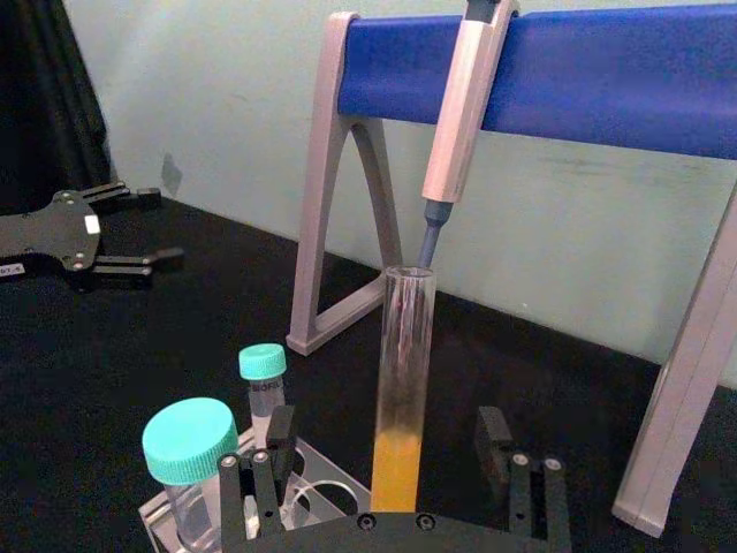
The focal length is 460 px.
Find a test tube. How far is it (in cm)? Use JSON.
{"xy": [410, 285], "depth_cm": 15.0}
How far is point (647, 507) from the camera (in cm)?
25.5
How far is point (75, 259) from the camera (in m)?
0.308
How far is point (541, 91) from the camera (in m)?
0.257
